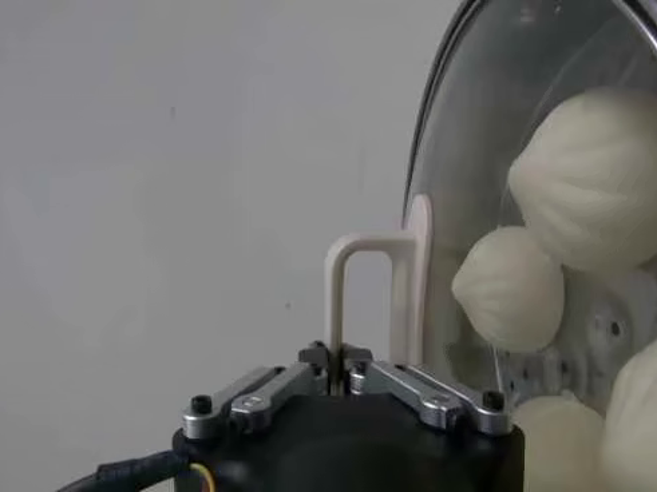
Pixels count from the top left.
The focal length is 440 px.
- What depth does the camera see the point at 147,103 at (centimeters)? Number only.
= 48.1
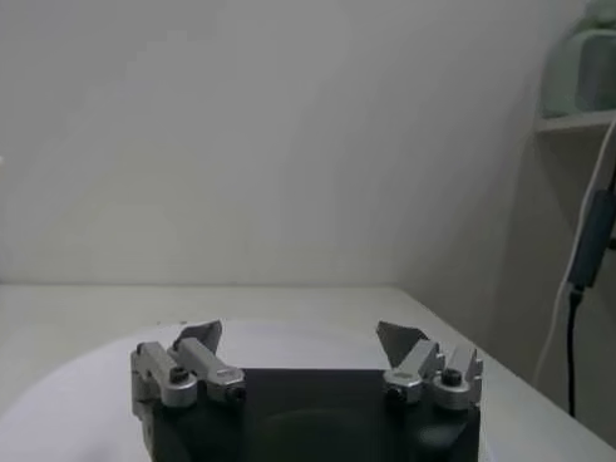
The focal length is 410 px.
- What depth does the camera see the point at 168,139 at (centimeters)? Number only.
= 59.2
